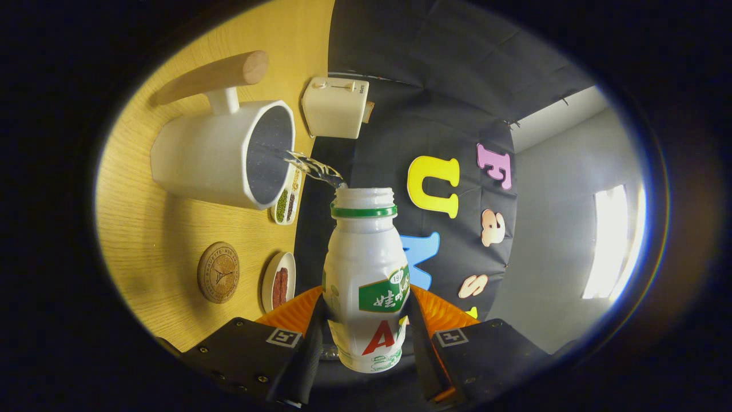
white plastic bottle (x, y) ... x=366, y=269
Euclidean distance the spot at x=383, y=74 to the spot at x=457, y=106 ... 50.6 centimeters
cream toaster in view ... Yep
more distant of the spot at x=228, y=226 / the spot at x=499, y=256 ... The spot at x=499, y=256
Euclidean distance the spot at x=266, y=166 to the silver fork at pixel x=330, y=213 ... Not in view
